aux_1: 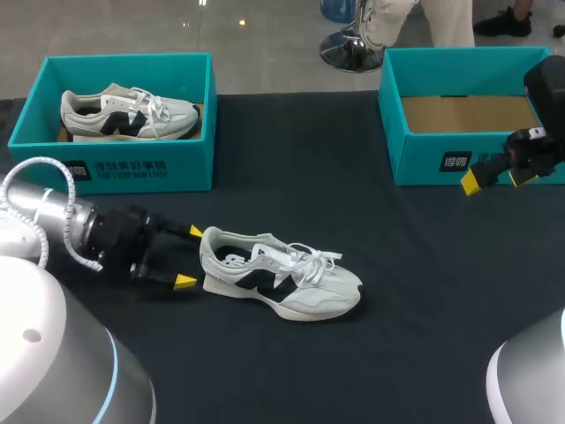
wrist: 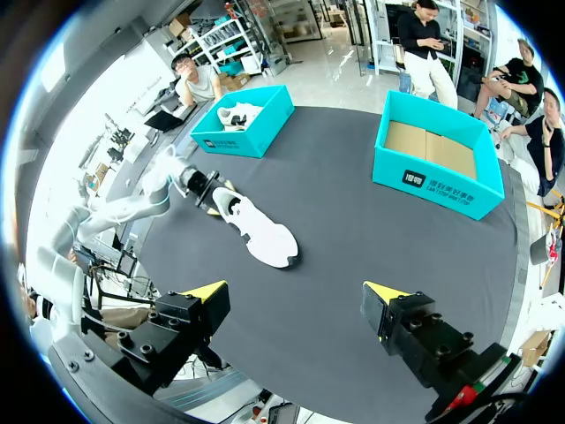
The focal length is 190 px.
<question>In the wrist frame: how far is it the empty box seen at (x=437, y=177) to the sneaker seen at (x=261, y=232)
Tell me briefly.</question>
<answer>46.0 centimetres or so.</answer>
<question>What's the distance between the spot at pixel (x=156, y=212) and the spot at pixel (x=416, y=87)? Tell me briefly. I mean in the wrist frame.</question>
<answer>Roughly 190.2 centimetres in a straight line.</answer>
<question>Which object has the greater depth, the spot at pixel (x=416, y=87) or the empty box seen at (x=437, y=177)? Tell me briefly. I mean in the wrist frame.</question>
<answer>The spot at pixel (x=416, y=87) sits farther back.</answer>
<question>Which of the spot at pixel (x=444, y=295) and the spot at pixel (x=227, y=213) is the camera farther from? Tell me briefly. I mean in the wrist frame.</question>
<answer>The spot at pixel (x=227, y=213).</answer>
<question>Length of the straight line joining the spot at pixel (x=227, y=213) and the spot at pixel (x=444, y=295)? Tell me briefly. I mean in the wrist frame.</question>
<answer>I'd say 64.2 centimetres.</answer>
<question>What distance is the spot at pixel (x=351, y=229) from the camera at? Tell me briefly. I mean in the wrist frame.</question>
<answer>About 45.6 centimetres from the camera.</answer>
